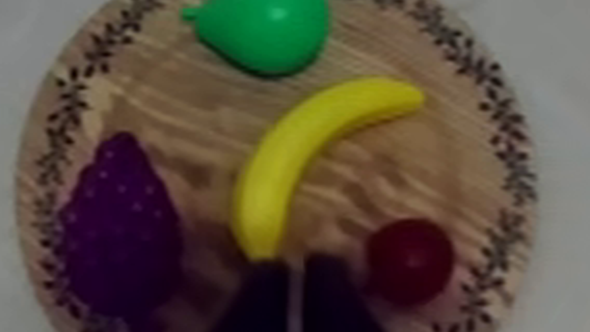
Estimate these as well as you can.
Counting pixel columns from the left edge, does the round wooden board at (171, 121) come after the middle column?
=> no
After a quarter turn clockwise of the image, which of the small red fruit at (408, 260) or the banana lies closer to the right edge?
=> the banana
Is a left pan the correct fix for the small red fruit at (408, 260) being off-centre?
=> no
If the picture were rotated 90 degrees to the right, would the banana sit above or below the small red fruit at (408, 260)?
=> above
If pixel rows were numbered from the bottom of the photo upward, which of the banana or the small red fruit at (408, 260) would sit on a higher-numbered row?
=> the banana
